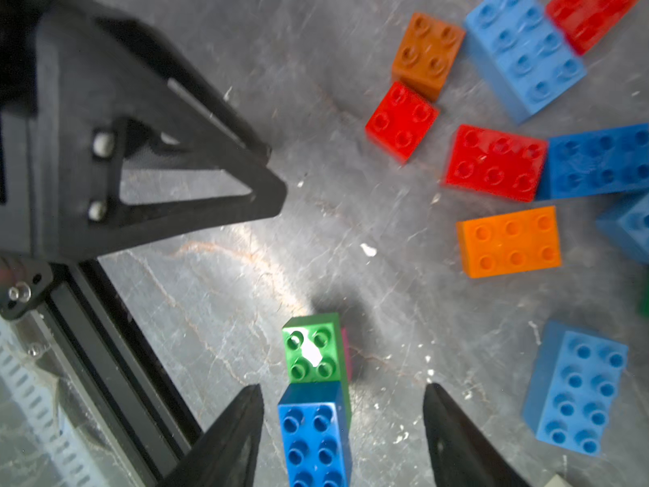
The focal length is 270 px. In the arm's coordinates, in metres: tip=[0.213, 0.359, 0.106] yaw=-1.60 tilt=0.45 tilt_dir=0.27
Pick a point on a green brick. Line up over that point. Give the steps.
Green brick: pixel (310, 333)
Where the gripper would land: (363, 315)
Error right in the picture ≈ -0.027 m
Error up in the picture ≈ 0.000 m
Picture right, in the arm's axes = (cos(yaw), sin(yaw)) = (cos(-1.60), sin(-1.60)) = (-0.029, -1.000)
Picture up, in the arm's axes = (-sin(yaw), cos(yaw)) = (1.000, -0.029)
Move = error right × picture right + error up × picture up = -0.027 × (-0.029, -1.000) + 0.000 × (1.000, -0.029) = (0.001, 0.027) m
Goal = tip + move = (0.213, 0.359) + (0.001, 0.027) = (0.214, 0.386) m
Distance to move = √(0.001² + 0.027²) = 0.027 m
Lined up already (within 0.02 m)? 0.027 ≥ 0.02, so no
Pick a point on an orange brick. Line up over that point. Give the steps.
Orange brick: pixel (507, 244)
Where the gripper would land: (363, 315)
Error right in the picture ≈ 0.084 m
Error up in the picture ≈ 0.047 m
Picture right, in the arm's axes = (cos(yaw), sin(yaw)) = (cos(-1.60), sin(-1.60)) = (-0.029, -1.000)
Picture up, in the arm's axes = (-sin(yaw), cos(yaw)) = (1.000, -0.029)
Move = error right × picture right + error up × picture up = 0.084 × (-0.029, -1.000) + 0.047 × (1.000, -0.029) = (0.045, -0.085) m
Goal = tip + move = (0.213, 0.359) + (0.045, -0.085) = (0.258, 0.274) m
Distance to move = √(0.045² + (-0.085)²) = 0.096 m
Lined up already (within 0.02 m)? 0.096 ≥ 0.02, so no
